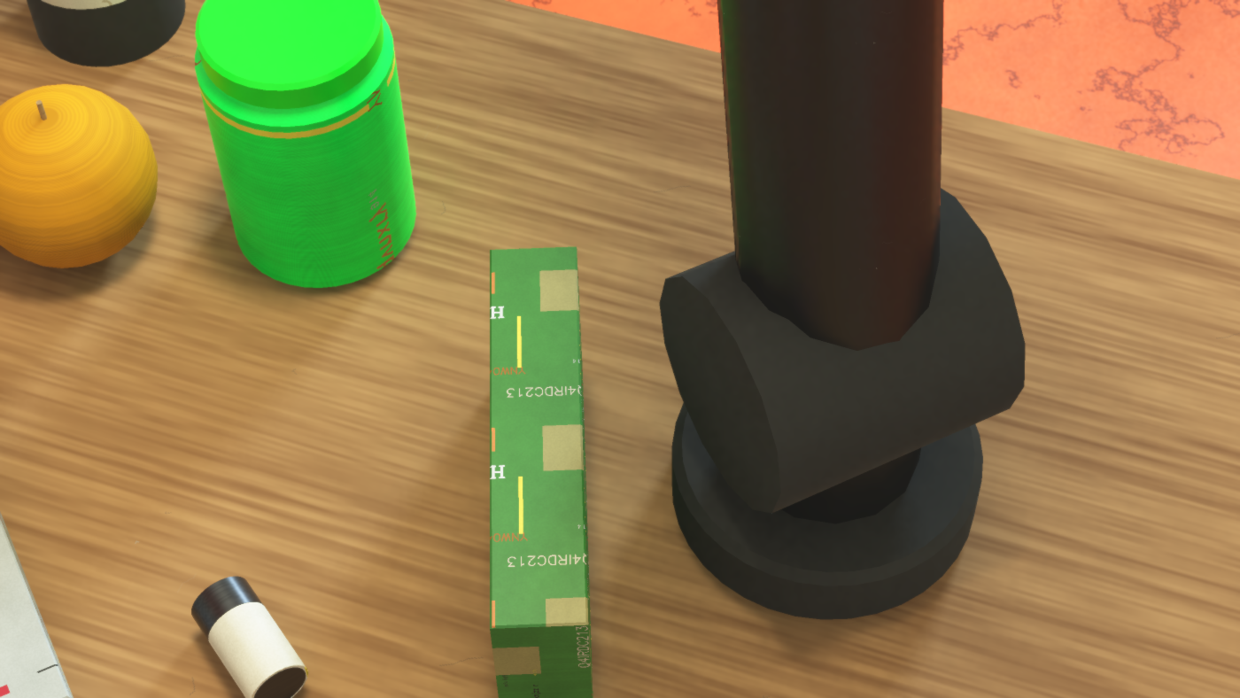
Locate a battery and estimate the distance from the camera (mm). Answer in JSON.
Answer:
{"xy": [248, 640], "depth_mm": 858}

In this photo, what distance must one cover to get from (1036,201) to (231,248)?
1.238ft

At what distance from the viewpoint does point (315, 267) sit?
977 mm

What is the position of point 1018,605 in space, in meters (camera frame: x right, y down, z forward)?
(0.163, 0.105, 0.892)

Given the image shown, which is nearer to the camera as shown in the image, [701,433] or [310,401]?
[701,433]

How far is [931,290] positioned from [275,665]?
11.56 inches

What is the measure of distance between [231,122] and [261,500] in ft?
0.53

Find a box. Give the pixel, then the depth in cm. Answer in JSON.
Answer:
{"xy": [538, 477], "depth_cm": 82.6}

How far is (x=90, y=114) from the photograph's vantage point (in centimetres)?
96.2

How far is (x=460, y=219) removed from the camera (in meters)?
1.02

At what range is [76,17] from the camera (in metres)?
1.05

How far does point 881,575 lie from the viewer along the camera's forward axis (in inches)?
34.04

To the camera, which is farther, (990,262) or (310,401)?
(310,401)

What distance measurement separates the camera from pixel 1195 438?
0.94 metres

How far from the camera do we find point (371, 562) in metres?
0.91

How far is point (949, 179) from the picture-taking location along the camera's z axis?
1.03 metres

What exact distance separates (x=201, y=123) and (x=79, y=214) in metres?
0.12

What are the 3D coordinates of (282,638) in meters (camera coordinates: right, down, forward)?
(-0.134, 0.115, 0.866)

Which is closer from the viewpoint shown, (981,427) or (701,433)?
(701,433)
